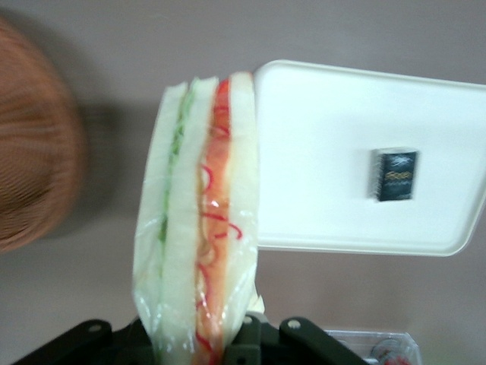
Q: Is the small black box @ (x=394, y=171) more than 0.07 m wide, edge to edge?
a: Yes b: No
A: b
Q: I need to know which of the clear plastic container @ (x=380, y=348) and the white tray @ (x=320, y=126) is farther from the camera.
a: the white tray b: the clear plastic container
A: b
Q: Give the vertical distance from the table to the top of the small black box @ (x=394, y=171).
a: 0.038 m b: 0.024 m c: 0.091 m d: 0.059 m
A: b
